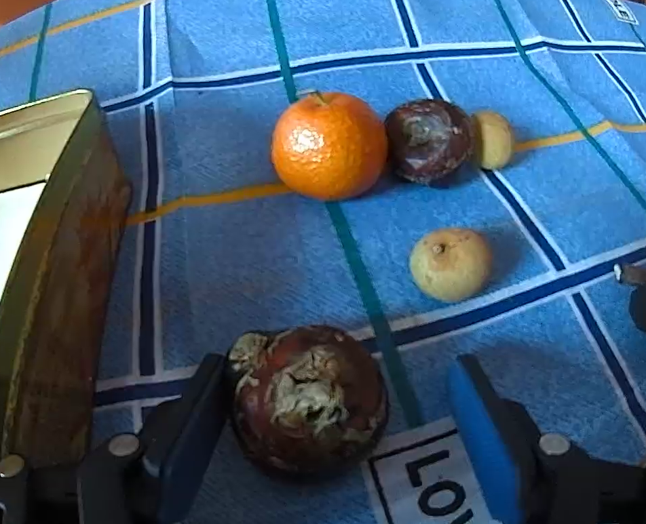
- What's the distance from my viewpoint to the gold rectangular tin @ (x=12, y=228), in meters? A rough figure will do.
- Somewhere near 0.16 meters.
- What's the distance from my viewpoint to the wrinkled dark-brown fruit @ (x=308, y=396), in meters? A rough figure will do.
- Somewhere near 0.09 meters.
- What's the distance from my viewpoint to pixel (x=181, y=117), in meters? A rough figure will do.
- Somewhere near 0.19 meters.
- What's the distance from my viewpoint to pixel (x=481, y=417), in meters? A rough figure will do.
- Somewhere near 0.08 meters.
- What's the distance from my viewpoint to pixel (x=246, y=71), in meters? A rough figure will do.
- Somewhere near 0.21 meters.
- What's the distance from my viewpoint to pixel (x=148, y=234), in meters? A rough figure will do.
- Somewhere near 0.16 meters.
